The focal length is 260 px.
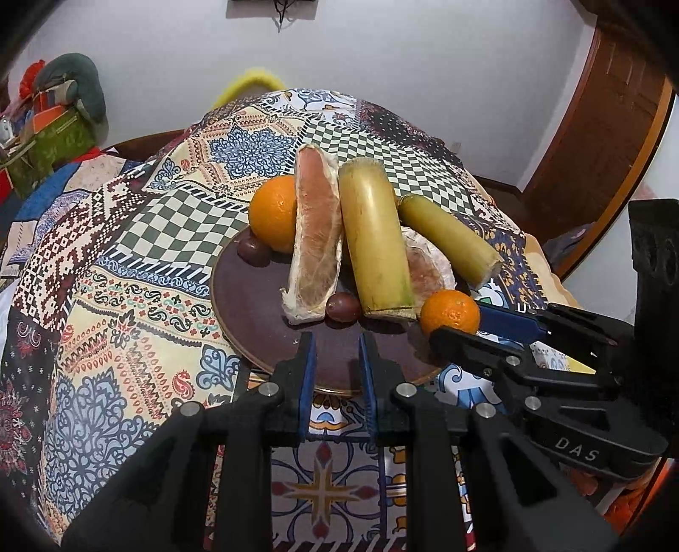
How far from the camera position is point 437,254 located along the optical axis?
6.78 inches

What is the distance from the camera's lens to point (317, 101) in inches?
16.66

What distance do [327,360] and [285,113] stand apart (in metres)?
0.420

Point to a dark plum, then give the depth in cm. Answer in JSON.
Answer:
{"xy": [252, 253], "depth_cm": 19.3}

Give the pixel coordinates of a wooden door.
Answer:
[594,128]

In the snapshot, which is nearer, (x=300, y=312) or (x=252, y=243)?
(x=300, y=312)

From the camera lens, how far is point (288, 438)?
6.5cm

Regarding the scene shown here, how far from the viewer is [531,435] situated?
57mm

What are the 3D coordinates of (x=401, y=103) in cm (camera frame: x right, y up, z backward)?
(33.9, 94.9, -120.4)

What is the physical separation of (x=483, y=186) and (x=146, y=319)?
2207 millimetres

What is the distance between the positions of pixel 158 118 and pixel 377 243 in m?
1.478

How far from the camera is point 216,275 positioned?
16.7 centimetres

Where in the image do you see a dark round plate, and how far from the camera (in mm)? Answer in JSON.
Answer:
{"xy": [254, 314], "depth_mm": 157}

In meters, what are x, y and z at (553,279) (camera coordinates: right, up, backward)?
(0.317, -0.008, -0.293)

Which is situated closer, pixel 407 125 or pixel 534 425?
pixel 534 425

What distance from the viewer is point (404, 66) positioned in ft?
3.339

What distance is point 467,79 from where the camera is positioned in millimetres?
1081

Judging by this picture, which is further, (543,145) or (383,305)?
(543,145)

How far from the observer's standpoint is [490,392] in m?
0.151

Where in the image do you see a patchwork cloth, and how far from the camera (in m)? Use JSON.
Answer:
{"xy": [169, 238], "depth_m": 0.193}

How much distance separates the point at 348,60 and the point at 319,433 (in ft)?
4.646
